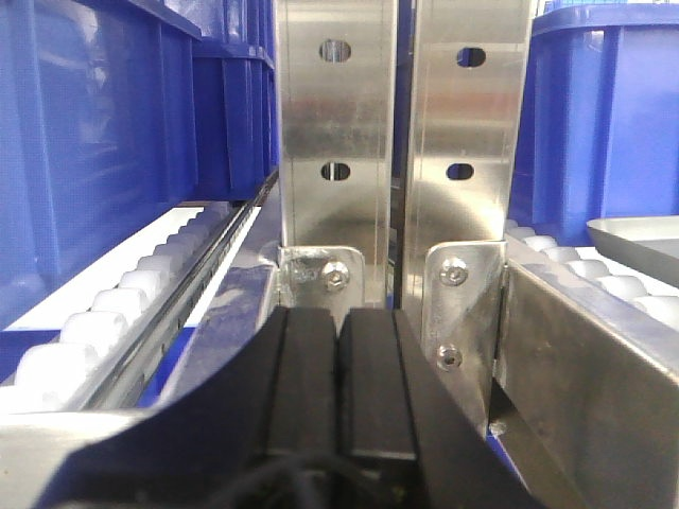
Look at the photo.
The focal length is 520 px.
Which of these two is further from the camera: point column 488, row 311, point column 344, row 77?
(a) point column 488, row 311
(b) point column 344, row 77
(a) point column 488, row 311
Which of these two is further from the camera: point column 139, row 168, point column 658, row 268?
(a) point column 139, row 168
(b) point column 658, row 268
(a) point column 139, row 168
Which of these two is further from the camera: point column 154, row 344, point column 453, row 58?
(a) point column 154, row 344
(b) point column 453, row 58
(a) point column 154, row 344
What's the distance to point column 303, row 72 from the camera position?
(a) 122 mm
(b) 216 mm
(b) 216 mm
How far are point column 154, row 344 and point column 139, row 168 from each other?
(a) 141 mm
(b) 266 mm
(a) 141 mm
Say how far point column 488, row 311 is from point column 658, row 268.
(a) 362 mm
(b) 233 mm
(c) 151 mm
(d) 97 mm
(c) 151 mm
